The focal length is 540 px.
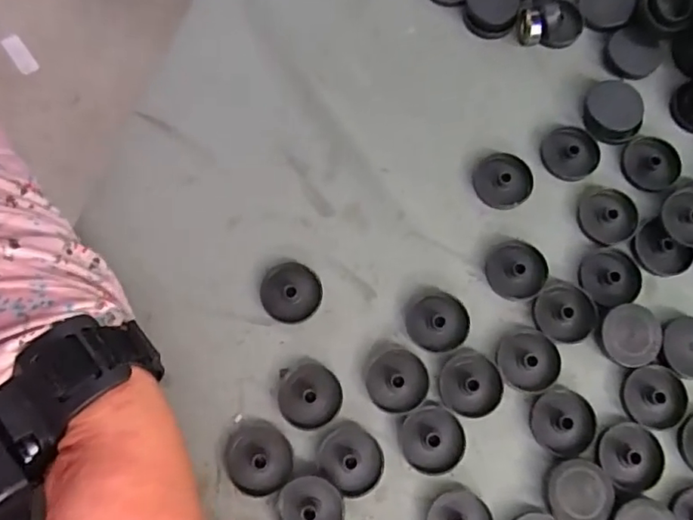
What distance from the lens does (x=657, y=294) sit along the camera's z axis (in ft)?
0.989

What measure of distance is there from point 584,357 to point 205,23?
0.294 metres

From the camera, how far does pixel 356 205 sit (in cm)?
31.1

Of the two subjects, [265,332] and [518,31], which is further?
[518,31]

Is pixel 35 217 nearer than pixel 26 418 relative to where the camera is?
No

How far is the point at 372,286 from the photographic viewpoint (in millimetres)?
299

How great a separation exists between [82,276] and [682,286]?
1.030 feet

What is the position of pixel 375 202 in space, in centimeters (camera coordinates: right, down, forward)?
(1.7, -3.3, 31.1)

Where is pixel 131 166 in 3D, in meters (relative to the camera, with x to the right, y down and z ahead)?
(-0.126, -0.055, 0.316)

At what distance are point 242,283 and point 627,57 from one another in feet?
0.892

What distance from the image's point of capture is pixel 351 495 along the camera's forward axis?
0.270 meters

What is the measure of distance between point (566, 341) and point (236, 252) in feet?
0.617

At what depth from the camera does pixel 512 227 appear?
0.308 m

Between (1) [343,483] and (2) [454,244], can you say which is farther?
(2) [454,244]

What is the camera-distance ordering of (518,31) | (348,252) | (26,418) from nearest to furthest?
(26,418)
(348,252)
(518,31)

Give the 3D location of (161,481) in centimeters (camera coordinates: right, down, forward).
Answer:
(-7.0, 8.4, 20.5)

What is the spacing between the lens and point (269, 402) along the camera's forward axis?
0.931 ft

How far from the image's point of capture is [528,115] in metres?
0.328

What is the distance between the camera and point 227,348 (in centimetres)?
29.0

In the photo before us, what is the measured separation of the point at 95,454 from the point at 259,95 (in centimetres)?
21.6

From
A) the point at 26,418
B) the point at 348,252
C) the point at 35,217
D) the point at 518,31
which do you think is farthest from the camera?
the point at 518,31

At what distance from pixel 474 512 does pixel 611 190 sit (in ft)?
0.637

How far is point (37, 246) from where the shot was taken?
243mm
